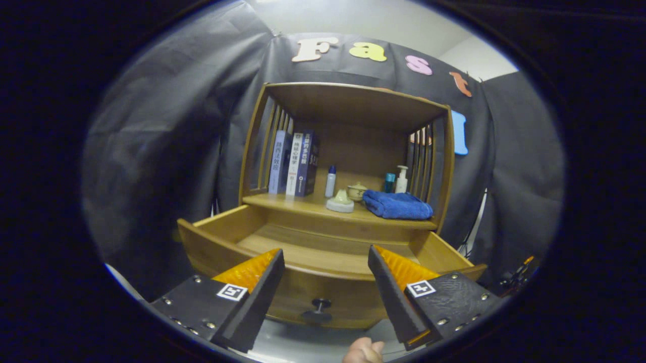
> The folded blue towel seen at column 397, row 204 to the countertop seen at column 303, row 205, how far, in centimeters? Round it.
The segment joining the folded blue towel seen at column 397, row 204 and the countertop seen at column 303, row 205 has a length of 25cm.
> Okay, how far behind the pale soap dish seen at column 340, row 202 does the spot at column 467, row 188 sit, in centimeters? Round it.
With the pale soap dish seen at column 340, row 202 set to zero depth, the spot at column 467, row 188 sits at 25cm.
> Could you tell me how far apart the small lidded ceramic pot seen at column 357, row 190 and the spot at column 293, row 174 really are, in centimeters? Round it.
The distance from the small lidded ceramic pot seen at column 357, row 190 to the spot at column 293, row 174 is 24cm.
> Say whether the spot at column 293, row 174 sits closer to the lens than the folded blue towel seen at column 397, row 204 does.
No
> what depth is the small lidded ceramic pot seen at column 357, row 190 at
Give it in centimeters. Round it.
The range from the camera to the small lidded ceramic pot seen at column 357, row 190 is 60cm.
> need distance the wooden cabinet seen at column 348, row 101 to the spot at column 393, row 248
Give it in centimeters. Round it.
From the wooden cabinet seen at column 348, row 101 to the spot at column 393, row 248 it is 56cm.
> Let me know the depth of the wooden cabinet seen at column 348, row 101. Give it in centimeters. Round it.
The wooden cabinet seen at column 348, row 101 appears at a camera distance of 45cm.
